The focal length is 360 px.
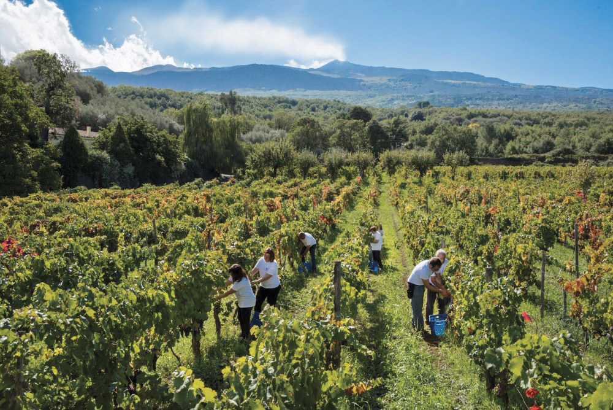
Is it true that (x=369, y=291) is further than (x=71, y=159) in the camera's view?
No

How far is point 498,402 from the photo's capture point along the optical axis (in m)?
4.52

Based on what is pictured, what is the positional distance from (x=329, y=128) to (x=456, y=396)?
228ft

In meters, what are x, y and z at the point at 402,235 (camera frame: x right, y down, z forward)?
(4.14, 1.34, 15.34)

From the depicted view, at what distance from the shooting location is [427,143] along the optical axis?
2886 inches

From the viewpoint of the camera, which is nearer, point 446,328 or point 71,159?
point 446,328

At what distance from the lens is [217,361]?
5738 mm

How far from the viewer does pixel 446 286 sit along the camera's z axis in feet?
23.1

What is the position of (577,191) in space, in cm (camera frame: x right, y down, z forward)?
(1643, -84, 2158)

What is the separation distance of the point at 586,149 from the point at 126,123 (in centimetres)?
8488

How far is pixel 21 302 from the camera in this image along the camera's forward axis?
6820 millimetres

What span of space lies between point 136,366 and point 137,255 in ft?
16.2

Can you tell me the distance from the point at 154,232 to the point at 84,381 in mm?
7957

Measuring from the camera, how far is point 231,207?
57.4 ft

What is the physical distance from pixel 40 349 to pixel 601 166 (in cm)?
6290

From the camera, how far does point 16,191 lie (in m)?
25.3

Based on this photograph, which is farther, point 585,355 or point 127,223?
point 127,223

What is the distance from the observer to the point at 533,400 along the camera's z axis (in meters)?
4.17

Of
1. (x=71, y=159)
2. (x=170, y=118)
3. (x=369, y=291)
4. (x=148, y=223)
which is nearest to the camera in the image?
(x=369, y=291)

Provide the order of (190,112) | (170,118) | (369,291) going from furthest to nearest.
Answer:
(170,118), (190,112), (369,291)

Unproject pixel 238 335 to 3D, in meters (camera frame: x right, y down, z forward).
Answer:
(-1.28, 2.46, 6.71)

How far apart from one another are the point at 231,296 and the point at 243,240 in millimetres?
2350

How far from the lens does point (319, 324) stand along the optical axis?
14.4ft
